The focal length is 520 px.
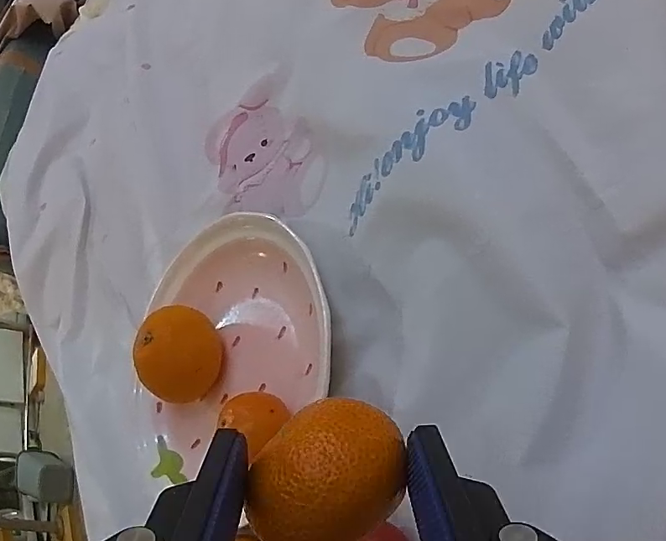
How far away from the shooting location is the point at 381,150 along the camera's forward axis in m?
0.257

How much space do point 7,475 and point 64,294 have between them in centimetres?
204.7

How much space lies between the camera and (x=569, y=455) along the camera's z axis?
0.159 meters

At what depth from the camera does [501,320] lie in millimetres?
195

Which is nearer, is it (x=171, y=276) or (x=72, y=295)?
(x=171, y=276)

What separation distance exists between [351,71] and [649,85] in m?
0.176

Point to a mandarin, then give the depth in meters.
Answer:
[326, 478], 0.107 meters

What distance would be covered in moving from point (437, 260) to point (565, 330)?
6.8cm

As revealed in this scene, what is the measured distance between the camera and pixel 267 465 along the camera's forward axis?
112 mm

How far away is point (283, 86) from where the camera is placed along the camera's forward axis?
350mm

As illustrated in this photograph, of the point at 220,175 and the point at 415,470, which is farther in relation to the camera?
the point at 220,175

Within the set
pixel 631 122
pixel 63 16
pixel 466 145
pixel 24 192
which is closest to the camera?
pixel 631 122

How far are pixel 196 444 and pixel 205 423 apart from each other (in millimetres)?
16

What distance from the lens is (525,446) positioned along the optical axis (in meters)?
0.171

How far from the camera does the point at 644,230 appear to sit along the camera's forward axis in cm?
16.6

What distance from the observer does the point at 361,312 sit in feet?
0.846

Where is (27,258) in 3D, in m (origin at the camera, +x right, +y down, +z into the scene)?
(-0.355, -0.020, 0.528)

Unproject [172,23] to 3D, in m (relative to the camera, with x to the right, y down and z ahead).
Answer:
(-0.175, -0.275, 0.507)
